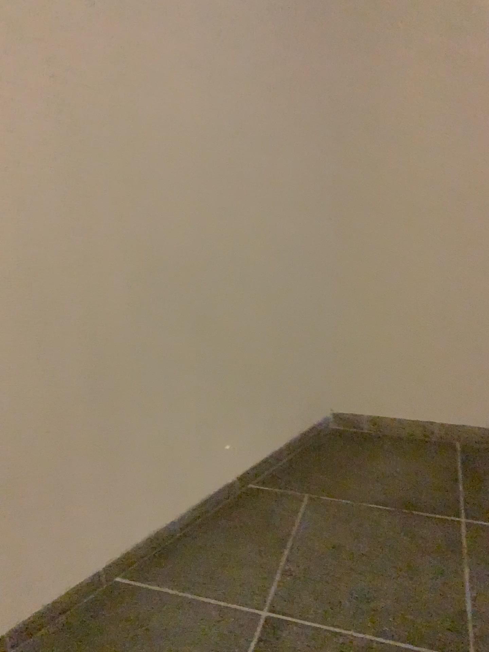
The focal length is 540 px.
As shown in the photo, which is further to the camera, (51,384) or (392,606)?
(392,606)

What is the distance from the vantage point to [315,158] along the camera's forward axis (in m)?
2.19

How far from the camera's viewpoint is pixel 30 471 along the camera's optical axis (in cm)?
142

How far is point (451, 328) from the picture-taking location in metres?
2.30

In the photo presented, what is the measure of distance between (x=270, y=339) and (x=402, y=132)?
37.9 inches

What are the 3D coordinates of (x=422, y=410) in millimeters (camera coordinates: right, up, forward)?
(812, -413, 2453)

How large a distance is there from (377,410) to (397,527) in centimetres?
73

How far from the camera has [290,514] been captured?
1940 millimetres

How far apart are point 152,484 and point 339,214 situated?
1.30 metres

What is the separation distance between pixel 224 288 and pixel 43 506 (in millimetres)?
884

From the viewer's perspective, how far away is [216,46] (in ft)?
5.50

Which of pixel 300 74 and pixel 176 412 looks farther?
pixel 300 74

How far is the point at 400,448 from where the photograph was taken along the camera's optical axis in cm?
233

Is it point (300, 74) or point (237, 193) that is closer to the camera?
point (237, 193)

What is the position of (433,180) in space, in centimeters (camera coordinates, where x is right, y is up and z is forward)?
(75, 55, 215)

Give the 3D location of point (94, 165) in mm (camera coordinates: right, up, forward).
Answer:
(-390, 400, 1415)

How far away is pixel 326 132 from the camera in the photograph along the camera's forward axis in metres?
2.18

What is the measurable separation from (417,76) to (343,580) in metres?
1.80

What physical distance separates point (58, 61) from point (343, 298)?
4.93ft

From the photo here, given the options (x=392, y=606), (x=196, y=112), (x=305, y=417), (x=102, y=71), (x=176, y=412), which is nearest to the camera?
(x=102, y=71)

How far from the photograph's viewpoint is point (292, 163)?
208 centimetres

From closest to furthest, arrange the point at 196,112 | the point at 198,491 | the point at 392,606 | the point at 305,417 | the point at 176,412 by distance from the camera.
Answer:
the point at 392,606
the point at 196,112
the point at 176,412
the point at 198,491
the point at 305,417

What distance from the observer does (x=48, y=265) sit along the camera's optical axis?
1.36m
